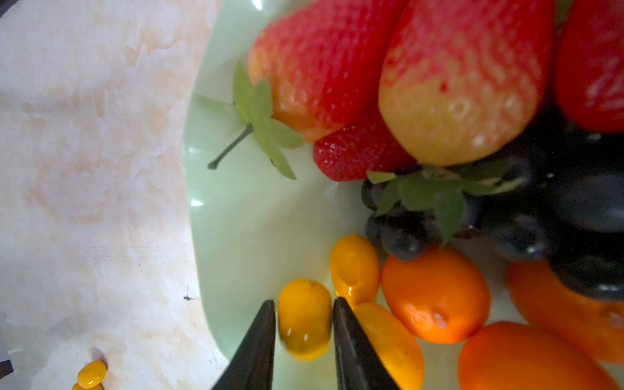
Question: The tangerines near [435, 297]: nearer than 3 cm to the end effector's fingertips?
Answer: no

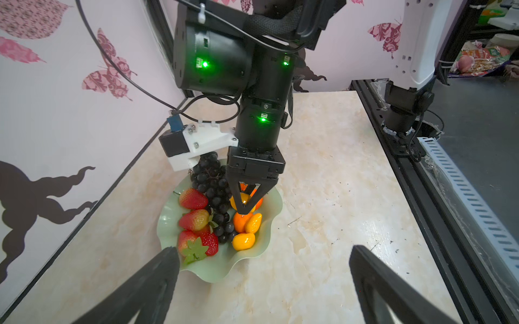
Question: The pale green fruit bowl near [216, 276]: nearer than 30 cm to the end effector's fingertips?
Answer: yes

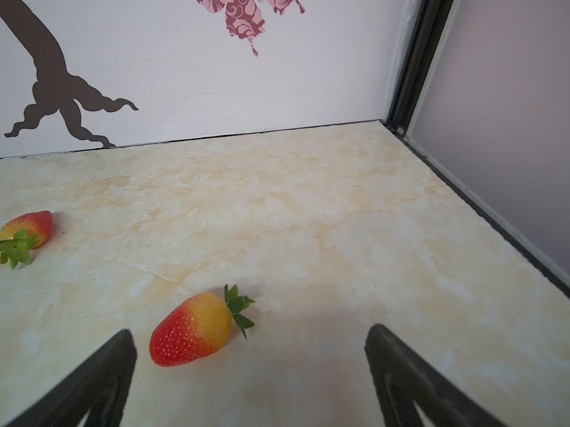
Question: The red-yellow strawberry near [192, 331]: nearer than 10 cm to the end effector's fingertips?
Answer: yes

